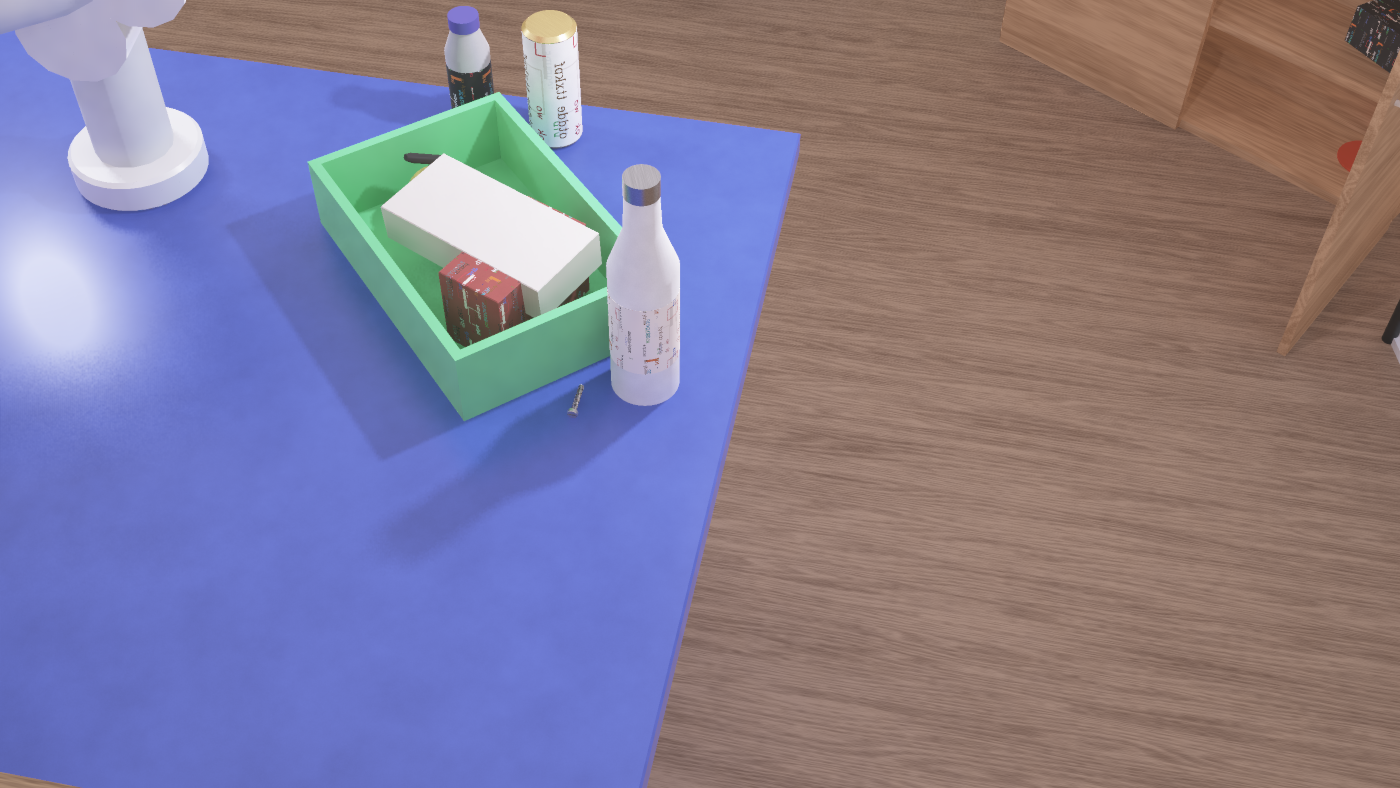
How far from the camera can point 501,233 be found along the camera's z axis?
1382mm

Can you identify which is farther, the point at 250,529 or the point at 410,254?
the point at 410,254

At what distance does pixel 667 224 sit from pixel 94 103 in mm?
542

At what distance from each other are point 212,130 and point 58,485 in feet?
1.527

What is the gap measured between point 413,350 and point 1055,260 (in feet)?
4.397

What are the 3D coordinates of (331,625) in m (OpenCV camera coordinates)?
(-0.282, 0.177, 1.211)

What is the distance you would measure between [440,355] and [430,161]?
0.812 ft

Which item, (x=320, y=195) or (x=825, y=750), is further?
(x=825, y=750)

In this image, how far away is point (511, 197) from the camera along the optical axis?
4.627 ft

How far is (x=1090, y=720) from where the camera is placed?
1.914 meters

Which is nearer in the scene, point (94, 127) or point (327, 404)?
point (327, 404)

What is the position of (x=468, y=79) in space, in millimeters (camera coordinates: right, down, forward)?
(-228, -310, 1560)

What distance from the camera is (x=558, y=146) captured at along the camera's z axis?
5.226ft

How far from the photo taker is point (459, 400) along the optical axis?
133.7 cm

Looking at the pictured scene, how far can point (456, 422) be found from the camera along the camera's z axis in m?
1.351

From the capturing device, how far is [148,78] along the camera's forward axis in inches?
58.08

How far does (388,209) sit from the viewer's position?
1.404m

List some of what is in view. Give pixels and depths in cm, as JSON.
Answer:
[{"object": "box", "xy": [493, 231], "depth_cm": 138.4}, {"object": "can", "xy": [552, 77], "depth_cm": 153.0}]
